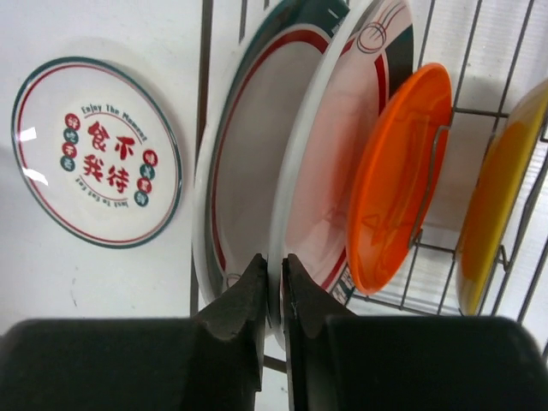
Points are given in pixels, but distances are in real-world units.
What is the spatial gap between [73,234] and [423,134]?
40.3 centimetres

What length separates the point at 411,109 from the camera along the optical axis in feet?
0.60

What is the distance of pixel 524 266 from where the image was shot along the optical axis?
0.910 ft

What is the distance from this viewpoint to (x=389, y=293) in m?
0.32

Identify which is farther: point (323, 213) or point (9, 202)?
point (9, 202)

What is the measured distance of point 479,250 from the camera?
16.3 cm

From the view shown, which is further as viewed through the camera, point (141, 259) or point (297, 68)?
point (141, 259)

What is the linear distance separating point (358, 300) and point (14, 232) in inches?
17.58

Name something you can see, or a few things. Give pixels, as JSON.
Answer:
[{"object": "wire divider", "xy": [432, 171]}]

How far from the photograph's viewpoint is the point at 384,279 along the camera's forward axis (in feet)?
0.75

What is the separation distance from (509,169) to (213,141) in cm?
13.2

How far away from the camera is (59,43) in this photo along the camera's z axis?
1.144 feet

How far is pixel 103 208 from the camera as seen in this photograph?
14.56 inches

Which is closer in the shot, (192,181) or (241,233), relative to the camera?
(241,233)

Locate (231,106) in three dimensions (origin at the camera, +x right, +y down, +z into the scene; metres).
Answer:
(-0.019, -0.041, 0.136)

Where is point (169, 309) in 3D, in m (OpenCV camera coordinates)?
(-0.130, 0.121, 0.400)

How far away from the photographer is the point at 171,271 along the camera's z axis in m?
0.38

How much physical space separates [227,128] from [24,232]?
43.2 cm
